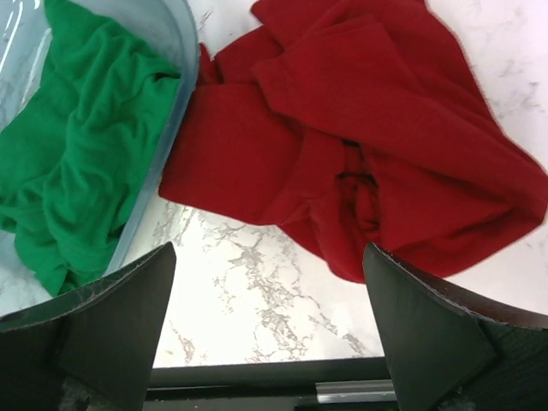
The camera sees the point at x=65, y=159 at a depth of 25.8 cm.
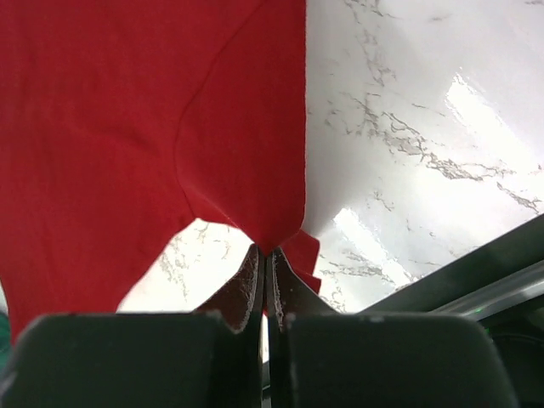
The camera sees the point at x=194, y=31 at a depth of 24.7 cm.
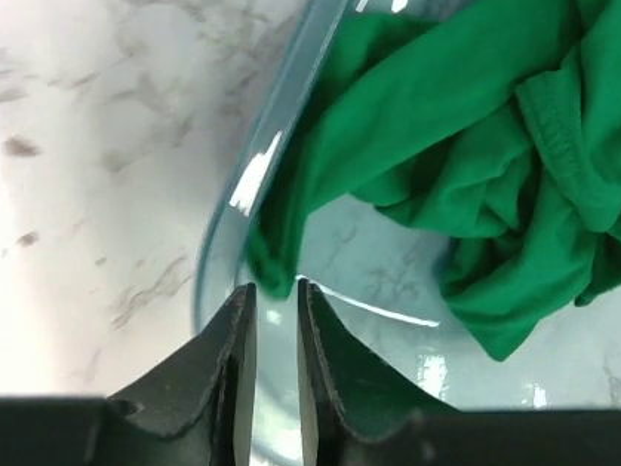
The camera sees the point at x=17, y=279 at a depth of 21.0 cm.
